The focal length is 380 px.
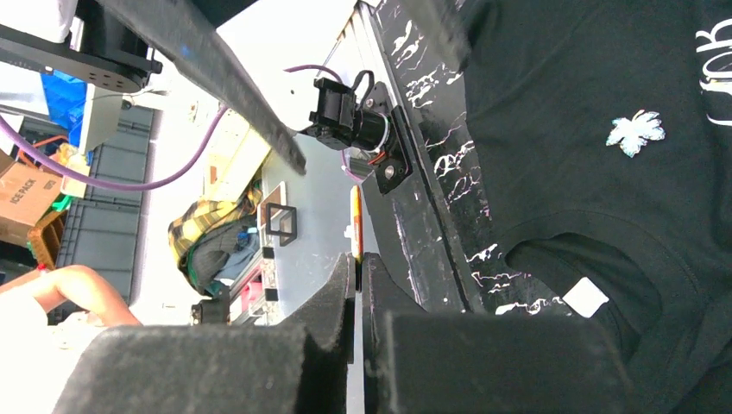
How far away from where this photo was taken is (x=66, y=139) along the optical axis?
98.29 inches

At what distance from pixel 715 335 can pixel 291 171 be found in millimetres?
802

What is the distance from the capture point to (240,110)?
0.115 metres

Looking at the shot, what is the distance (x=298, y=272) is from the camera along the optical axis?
79.5 cm

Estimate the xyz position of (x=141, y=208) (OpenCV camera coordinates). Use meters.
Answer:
(-1.366, -0.015, 2.249)

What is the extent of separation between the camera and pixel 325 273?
69.9cm

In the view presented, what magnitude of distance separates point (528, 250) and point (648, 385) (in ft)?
0.485

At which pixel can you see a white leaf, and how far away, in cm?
[634,132], 30.8 cm

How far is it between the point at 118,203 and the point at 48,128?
0.964 m

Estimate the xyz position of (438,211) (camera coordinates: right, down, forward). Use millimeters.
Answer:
(94, 1, 494)

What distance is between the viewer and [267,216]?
0.826 meters

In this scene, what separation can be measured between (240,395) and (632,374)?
0.313 m

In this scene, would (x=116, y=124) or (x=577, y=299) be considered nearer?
(x=577, y=299)

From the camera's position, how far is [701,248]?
263 mm

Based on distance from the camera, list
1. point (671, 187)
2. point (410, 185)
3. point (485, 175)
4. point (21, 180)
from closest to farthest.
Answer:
point (671, 187)
point (485, 175)
point (410, 185)
point (21, 180)

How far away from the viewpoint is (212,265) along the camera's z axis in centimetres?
112.8

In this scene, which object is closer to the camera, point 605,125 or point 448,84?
point 605,125

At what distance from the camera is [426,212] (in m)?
0.508
